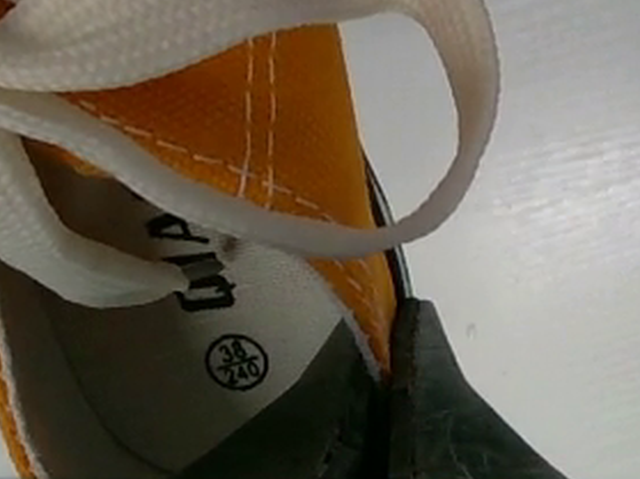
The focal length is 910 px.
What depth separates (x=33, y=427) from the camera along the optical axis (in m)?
0.127

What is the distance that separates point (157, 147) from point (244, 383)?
0.149 feet

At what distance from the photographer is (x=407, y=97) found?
30.1 centimetres

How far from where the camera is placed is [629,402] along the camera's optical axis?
0.334 meters

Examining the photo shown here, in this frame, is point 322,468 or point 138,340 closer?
point 322,468

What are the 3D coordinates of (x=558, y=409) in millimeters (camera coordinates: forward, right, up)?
(336, 90, -64)

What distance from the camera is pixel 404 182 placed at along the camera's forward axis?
0.310 m

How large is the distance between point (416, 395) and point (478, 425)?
0.011 m

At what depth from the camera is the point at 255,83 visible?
0.107 metres

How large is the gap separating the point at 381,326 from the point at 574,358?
22.4cm

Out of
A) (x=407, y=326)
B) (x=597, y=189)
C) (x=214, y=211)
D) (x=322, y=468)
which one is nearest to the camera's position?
(x=322, y=468)

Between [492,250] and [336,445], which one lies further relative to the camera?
[492,250]

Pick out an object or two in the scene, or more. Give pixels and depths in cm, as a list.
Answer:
- orange sneaker (147, 106): 10.4 cm

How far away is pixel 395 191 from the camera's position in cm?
31.1

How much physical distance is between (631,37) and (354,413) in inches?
9.16

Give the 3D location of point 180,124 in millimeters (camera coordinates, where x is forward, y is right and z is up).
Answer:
(105, -16, 13)

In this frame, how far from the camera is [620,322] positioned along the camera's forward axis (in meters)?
0.323

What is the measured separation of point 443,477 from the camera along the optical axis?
0.078 metres
